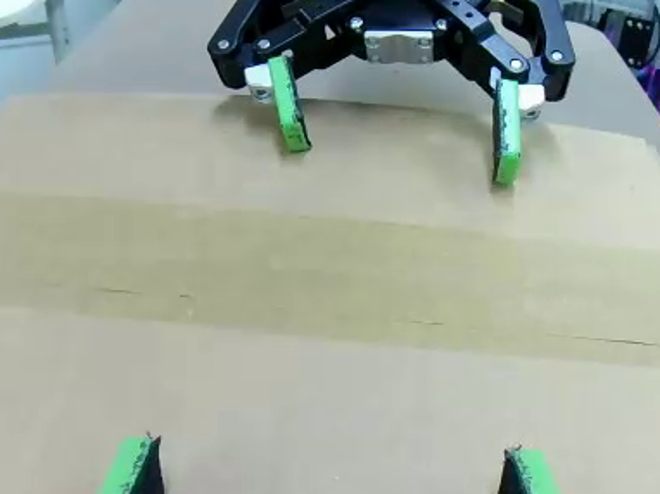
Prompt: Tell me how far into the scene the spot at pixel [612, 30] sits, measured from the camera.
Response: 147.8 cm

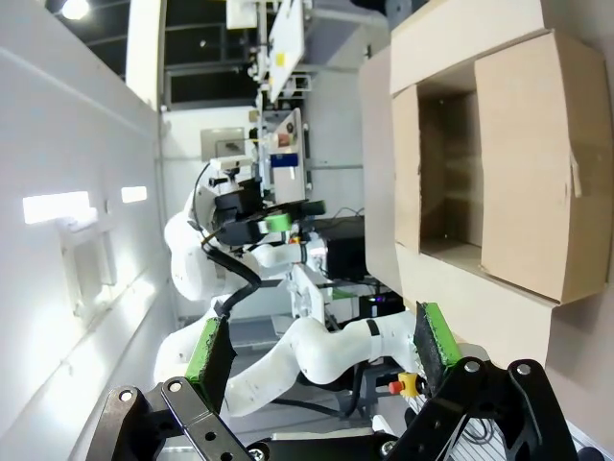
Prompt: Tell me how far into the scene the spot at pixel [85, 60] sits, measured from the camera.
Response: 251.4 cm

